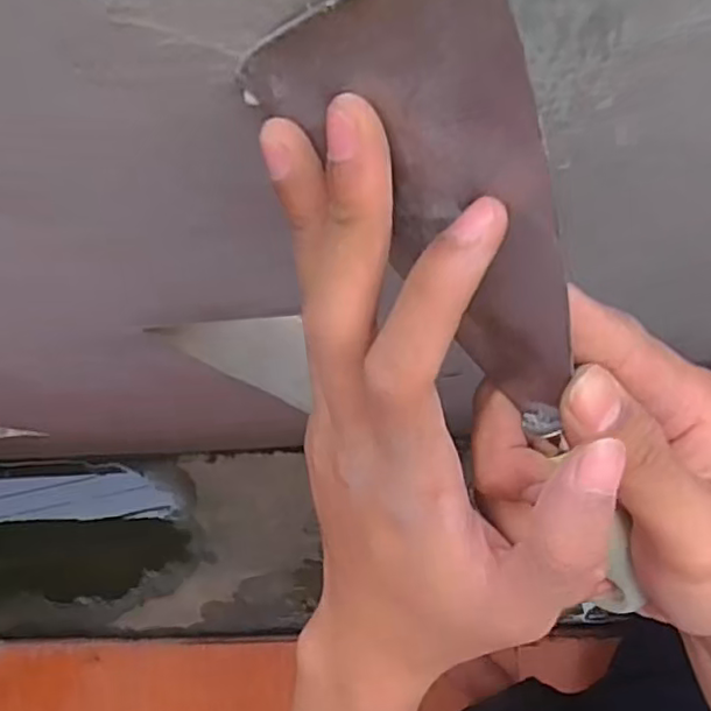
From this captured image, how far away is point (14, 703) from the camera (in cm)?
159.3

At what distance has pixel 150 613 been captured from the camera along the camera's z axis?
156.2 centimetres

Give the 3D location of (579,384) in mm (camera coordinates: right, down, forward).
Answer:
(59, 10, 195)

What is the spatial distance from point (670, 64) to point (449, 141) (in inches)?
2.61

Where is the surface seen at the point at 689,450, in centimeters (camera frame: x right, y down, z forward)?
(9.8, 3.0, 21.2)

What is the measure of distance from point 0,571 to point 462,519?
1.76 metres

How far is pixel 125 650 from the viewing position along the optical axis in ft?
5.14

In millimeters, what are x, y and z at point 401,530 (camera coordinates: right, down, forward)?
(14, 52, 206)

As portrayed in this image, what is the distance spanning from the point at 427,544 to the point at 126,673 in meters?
1.60

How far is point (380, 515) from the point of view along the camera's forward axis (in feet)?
0.68

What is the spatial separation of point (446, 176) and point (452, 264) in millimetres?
21

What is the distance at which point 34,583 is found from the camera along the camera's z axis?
5.368 feet

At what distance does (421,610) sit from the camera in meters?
0.22

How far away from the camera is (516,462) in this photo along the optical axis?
207 millimetres

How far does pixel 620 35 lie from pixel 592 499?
10.5cm

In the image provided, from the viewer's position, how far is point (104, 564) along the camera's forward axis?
161.2 centimetres

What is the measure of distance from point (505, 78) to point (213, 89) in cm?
7.4

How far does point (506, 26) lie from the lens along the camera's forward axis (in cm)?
14.4
